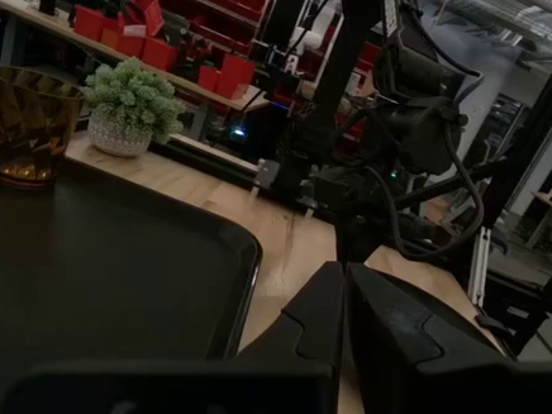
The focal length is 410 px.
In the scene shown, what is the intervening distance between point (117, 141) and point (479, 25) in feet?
19.11

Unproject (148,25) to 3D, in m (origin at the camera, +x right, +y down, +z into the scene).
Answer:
(-0.766, -1.099, 2.571)

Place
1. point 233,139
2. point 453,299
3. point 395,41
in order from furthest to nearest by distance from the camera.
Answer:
point 233,139 > point 453,299 > point 395,41

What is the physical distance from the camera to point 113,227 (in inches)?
18.91

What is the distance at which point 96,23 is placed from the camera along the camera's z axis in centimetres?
259.1

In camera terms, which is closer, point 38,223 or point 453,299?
point 38,223

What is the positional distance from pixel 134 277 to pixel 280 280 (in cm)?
17.9

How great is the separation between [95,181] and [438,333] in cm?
54.8

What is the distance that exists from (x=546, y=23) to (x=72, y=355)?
20.174ft

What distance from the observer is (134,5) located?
2644 mm

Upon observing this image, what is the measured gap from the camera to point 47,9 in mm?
2922

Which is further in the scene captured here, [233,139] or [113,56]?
[233,139]

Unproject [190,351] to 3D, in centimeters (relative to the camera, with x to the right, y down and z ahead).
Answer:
(-7.0, 12.0, 34.6)

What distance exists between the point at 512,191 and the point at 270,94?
8.865 feet

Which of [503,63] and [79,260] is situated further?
[503,63]

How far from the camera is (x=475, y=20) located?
513.7cm

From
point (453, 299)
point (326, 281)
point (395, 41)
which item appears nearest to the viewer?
point (326, 281)

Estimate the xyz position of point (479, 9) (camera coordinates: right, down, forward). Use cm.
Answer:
(260.6, -253.4, 504.8)

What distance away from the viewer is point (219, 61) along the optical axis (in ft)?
9.12

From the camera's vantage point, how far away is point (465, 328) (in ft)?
1.90

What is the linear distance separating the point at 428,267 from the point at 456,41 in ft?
17.75

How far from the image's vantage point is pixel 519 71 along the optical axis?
5084 millimetres

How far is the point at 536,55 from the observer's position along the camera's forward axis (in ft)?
16.50
